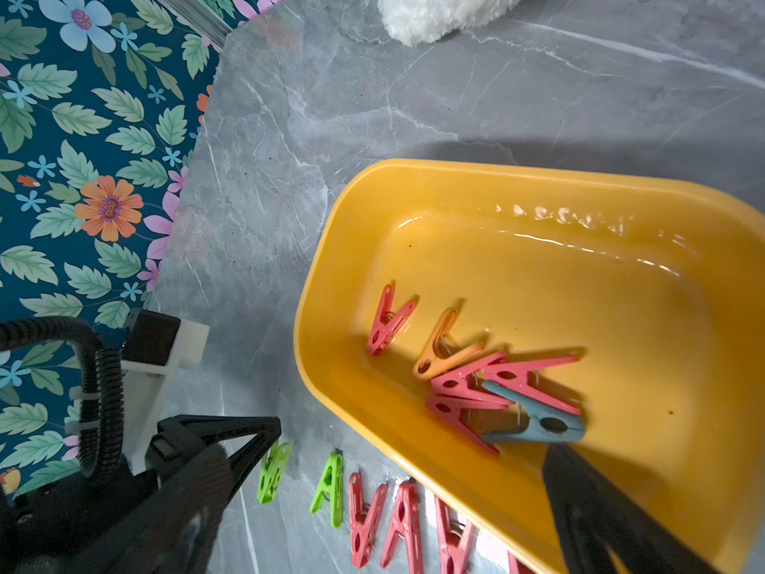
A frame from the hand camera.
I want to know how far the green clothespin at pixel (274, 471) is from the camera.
approximately 10.9 inches
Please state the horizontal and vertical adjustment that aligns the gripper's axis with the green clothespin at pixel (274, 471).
left: 3.5 inches, then down: 6.9 inches
